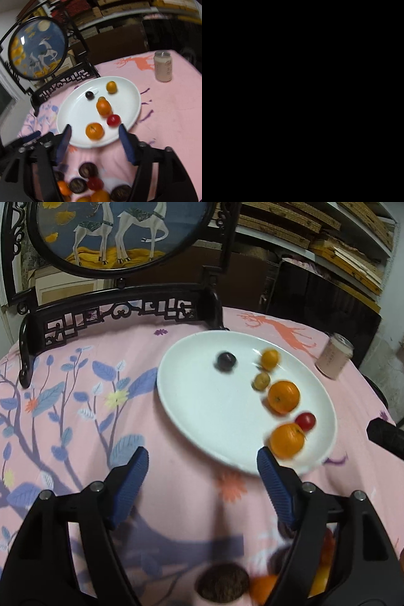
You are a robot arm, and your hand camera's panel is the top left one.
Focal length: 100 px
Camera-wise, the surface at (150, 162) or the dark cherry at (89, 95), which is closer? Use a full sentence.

Measured from the camera, the closer of the surface at (150, 162) and the dark cherry at (89, 95) is the surface at (150, 162).

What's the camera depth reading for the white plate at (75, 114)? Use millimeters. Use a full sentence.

In camera coordinates, the white plate at (75, 114) has a depth of 303mm.

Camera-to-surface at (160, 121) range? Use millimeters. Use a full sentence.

The distance between the lens and the surface at (160, 121) is 188mm.

